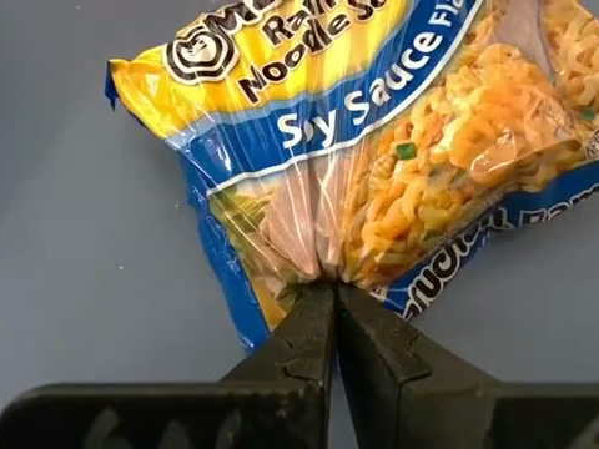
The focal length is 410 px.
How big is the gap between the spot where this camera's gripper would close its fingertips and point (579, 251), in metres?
0.069

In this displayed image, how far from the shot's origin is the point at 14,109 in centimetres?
13.9

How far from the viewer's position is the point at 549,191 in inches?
4.06

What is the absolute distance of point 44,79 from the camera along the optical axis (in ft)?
0.469

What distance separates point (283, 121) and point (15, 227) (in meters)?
0.092

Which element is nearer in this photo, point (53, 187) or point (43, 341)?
point (43, 341)

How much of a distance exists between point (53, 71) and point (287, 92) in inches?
3.95

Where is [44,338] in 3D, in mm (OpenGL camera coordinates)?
(-68, -30, -106)

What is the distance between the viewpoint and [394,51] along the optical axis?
9.5cm

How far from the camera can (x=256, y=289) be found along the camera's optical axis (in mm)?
96

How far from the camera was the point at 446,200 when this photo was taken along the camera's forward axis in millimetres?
89

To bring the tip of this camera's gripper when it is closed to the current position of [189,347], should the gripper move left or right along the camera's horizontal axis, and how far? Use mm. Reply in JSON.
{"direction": "left", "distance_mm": 37}

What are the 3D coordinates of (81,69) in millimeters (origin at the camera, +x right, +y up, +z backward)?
(-78, 55, -143)

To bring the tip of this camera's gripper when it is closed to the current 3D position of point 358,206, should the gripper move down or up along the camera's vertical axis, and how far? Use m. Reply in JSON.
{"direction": "up", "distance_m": 0.024}

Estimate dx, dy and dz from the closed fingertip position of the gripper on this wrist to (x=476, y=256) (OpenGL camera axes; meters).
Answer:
(0.039, 0.011, -0.002)

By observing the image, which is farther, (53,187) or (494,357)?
(53,187)

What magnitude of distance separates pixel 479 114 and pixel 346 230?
0.039 m

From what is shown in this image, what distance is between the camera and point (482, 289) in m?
0.108

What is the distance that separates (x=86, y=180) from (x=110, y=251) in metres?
0.030

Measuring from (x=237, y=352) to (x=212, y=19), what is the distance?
86 mm

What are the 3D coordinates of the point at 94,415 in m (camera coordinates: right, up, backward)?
(-0.018, -0.017, -0.035)

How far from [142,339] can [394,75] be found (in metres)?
0.089

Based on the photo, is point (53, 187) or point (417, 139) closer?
point (417, 139)

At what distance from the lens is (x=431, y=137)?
9.0 centimetres

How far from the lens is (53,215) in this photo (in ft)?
0.405
